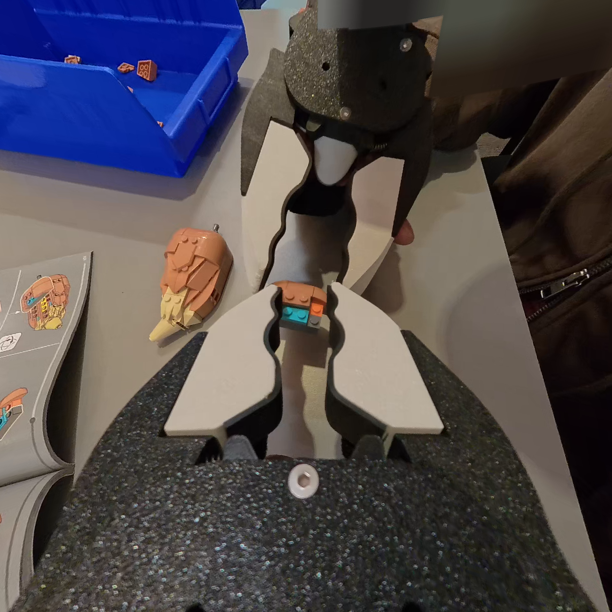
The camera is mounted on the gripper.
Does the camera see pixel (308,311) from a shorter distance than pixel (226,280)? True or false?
True.
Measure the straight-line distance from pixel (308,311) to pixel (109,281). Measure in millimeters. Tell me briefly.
Approximately 198 millimetres.
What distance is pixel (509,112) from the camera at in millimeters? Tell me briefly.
Depth: 263 millimetres.
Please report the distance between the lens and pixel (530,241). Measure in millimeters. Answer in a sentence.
I'd say 232 millimetres.
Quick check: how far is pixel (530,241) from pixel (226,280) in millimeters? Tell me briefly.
approx 275 millimetres
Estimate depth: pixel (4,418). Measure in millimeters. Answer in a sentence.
Its depth is about 162 millimetres.
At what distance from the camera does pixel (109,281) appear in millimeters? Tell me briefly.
230 millimetres, roughly.
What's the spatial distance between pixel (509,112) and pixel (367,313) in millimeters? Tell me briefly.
roughly 316 millimetres
